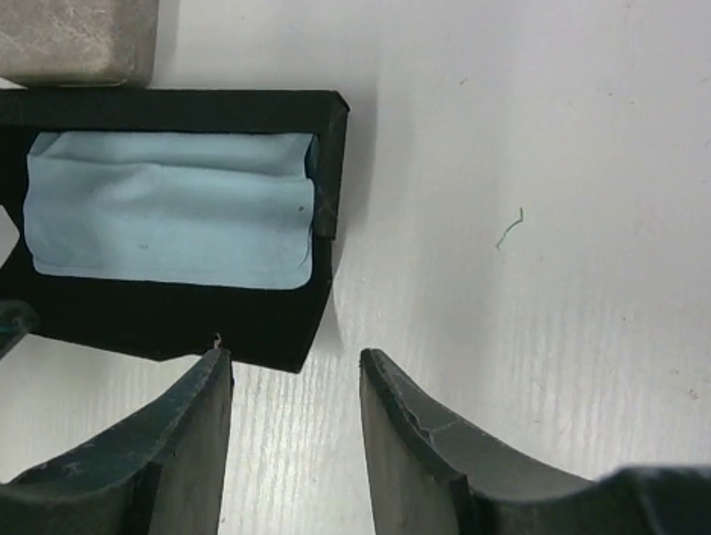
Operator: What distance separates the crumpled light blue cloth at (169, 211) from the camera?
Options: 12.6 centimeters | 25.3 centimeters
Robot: 25.3 centimeters
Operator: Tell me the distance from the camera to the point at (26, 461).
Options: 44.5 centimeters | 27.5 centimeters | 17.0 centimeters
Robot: 27.5 centimeters
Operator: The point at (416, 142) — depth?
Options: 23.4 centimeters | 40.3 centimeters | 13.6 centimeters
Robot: 23.4 centimeters
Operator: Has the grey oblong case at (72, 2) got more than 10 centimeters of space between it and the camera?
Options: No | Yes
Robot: Yes
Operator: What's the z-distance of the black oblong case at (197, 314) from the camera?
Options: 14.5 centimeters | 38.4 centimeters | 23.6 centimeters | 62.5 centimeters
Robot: 23.6 centimeters
